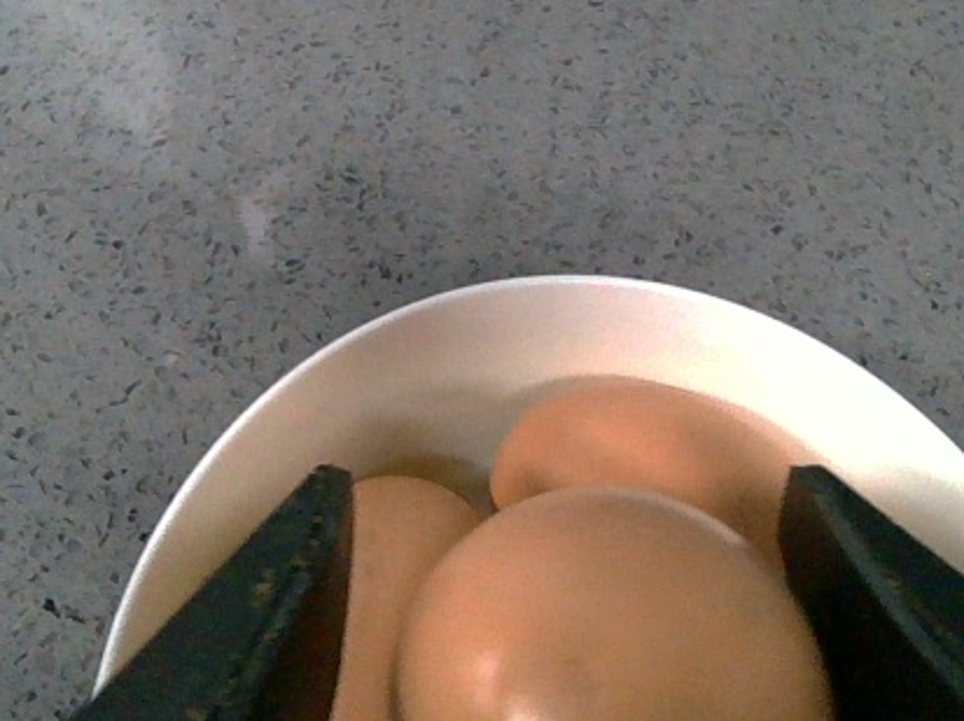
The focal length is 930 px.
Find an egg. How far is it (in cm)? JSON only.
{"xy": [610, 670], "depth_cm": 7.0}
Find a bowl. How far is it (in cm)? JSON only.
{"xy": [423, 388], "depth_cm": 13.1}
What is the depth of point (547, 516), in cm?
7.9
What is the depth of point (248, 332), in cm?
17.9
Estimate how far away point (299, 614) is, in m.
0.081
